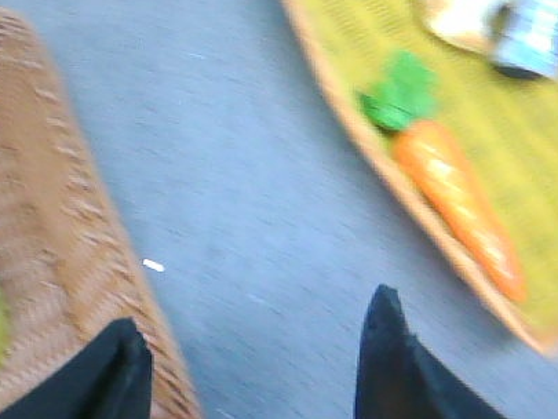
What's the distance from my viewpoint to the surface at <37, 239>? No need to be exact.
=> I'd estimate 43 centimetres.
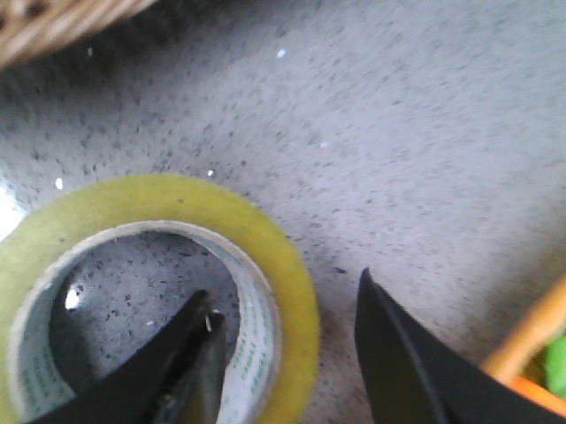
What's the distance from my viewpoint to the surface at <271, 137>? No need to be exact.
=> I'd estimate 20 centimetres.
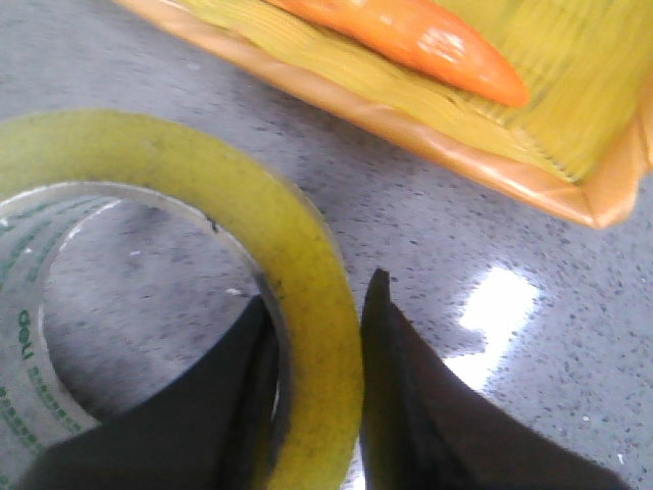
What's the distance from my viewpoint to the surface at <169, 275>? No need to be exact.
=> I'd estimate 26 centimetres.
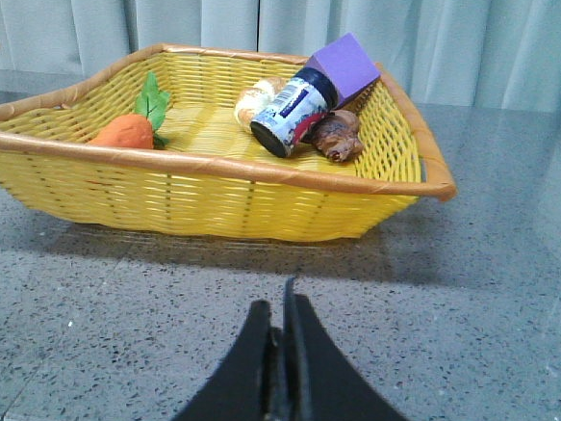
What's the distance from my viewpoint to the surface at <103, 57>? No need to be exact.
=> I'd estimate 74 centimetres.
